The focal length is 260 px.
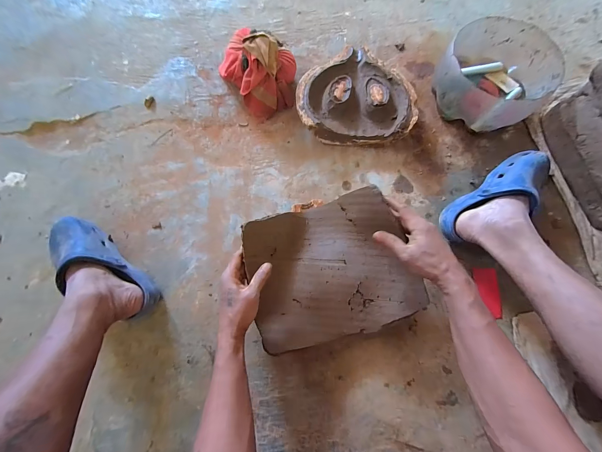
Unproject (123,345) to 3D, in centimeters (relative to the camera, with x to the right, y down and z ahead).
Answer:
(-35.0, 23.5, 50.5)

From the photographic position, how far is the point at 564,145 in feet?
1.884

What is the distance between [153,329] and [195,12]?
839mm

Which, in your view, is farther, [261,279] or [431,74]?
[431,74]

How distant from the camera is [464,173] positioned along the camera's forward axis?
605mm

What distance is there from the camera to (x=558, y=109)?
57.6 centimetres

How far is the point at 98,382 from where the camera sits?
0.488 meters

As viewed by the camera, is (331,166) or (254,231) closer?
(254,231)

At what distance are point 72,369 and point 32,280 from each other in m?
0.317

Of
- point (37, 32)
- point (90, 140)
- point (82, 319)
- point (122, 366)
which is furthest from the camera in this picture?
point (37, 32)

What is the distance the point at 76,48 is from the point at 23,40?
133mm

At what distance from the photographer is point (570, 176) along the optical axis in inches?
22.66

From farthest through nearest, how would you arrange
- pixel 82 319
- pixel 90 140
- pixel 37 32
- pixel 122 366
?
1. pixel 37 32
2. pixel 90 140
3. pixel 122 366
4. pixel 82 319

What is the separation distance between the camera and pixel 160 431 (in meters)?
0.463

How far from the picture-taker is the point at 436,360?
500 mm

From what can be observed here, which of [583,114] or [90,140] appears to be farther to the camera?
[90,140]

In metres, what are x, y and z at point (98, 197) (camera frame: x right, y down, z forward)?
(-0.455, -0.065, 0.576)

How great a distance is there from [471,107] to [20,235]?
0.999 m

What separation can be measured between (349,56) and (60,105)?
0.738 meters

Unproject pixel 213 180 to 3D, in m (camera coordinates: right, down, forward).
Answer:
(-0.206, -0.107, 0.604)

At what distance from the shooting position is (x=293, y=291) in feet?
1.548

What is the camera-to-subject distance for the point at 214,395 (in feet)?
1.099

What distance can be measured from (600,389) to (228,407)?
0.480 m
